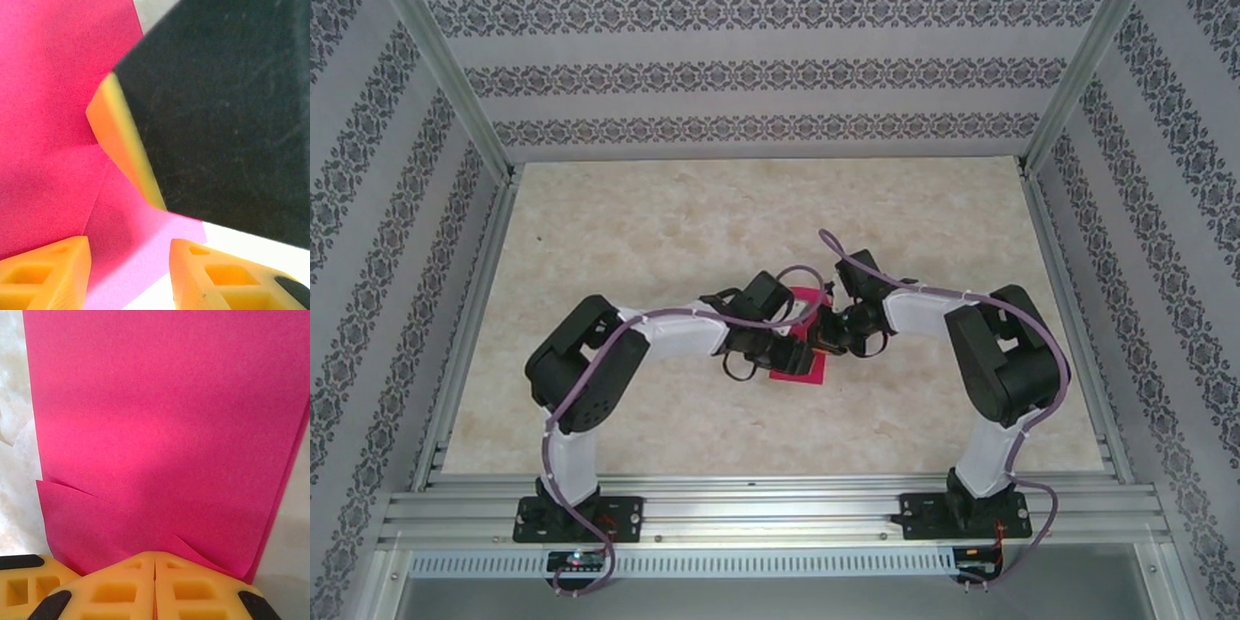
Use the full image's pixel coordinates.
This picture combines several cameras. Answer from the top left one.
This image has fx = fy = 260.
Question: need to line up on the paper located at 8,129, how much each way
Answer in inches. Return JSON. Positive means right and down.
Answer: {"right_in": -1.4, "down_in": -1.8}

